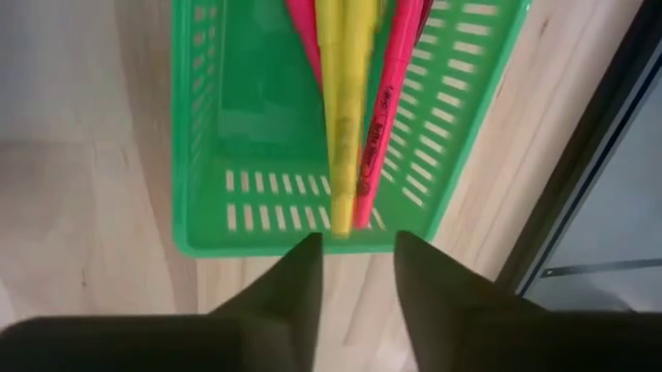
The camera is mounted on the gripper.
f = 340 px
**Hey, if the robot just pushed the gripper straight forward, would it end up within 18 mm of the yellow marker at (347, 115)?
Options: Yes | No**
No

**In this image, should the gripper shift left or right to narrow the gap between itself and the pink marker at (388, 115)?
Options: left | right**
right

